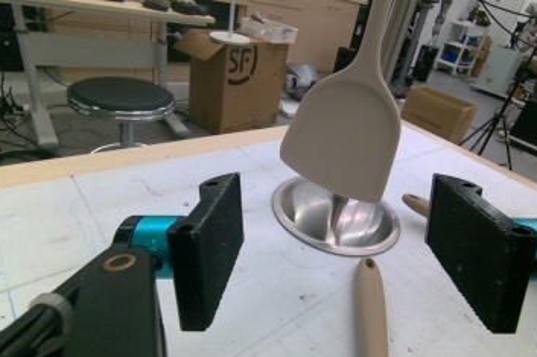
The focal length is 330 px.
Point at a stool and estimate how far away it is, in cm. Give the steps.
Location: (128, 101)
Opposite edges: (90, 115), (174, 103)
Span in the image = √((174 − 90)² + (115 − 103)²) = 85 px
True span ≈ 25.5 cm
Distance = focal length × true span / span in the image = 330 × 25.5 / 85 = 99.0 cm
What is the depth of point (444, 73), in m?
4.63
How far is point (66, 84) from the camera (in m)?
2.05
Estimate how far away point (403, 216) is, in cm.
40.4
